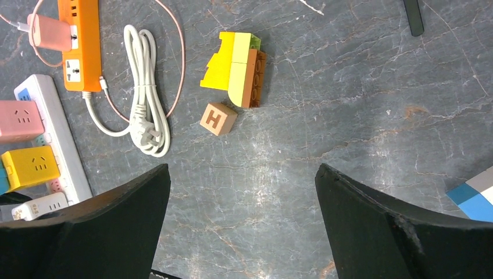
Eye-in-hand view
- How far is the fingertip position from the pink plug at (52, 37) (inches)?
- That's about 15.0 in.
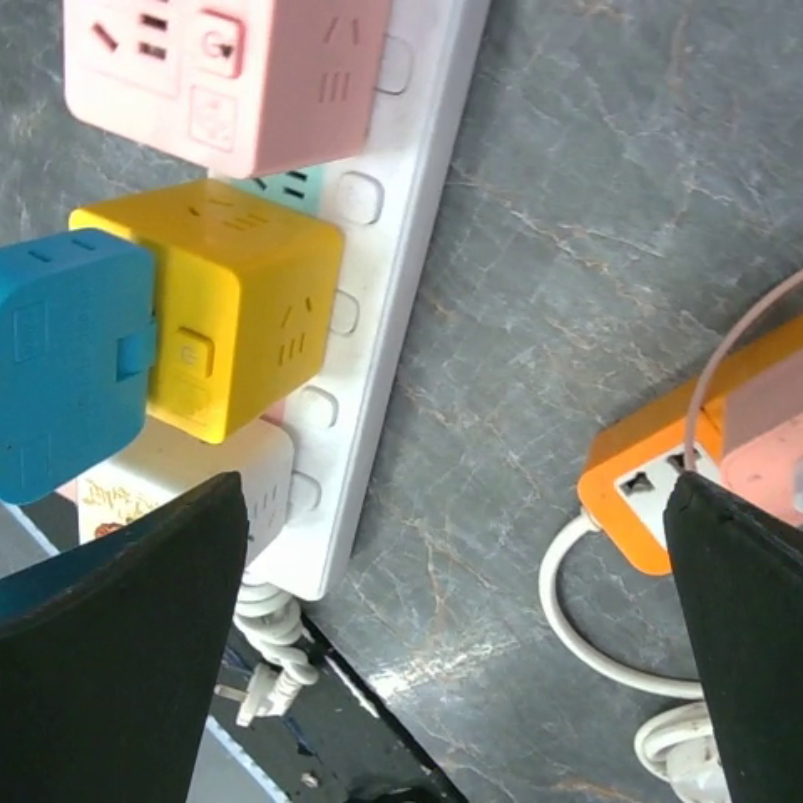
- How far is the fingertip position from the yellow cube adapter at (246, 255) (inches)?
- That's about 3.9 in.
